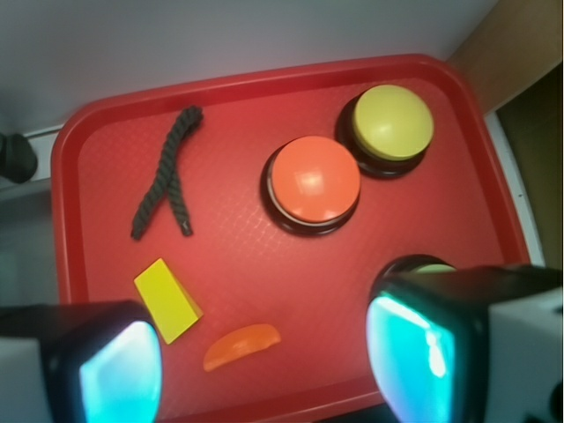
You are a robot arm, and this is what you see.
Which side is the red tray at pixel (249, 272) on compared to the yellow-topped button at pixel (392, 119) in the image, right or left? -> left
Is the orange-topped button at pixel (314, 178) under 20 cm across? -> yes
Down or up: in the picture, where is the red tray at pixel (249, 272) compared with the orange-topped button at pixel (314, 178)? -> down
